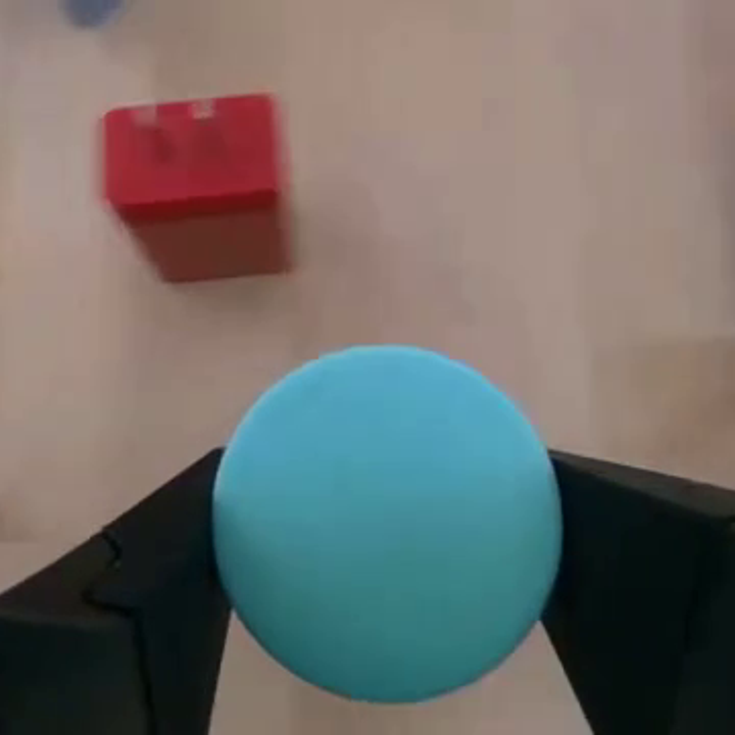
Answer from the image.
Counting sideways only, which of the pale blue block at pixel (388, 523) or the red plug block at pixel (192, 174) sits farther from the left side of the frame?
the pale blue block
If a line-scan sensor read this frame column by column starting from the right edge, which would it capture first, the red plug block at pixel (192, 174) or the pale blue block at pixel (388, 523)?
the pale blue block
